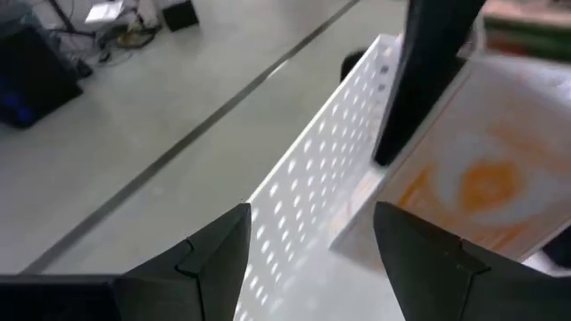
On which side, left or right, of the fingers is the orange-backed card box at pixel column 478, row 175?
right

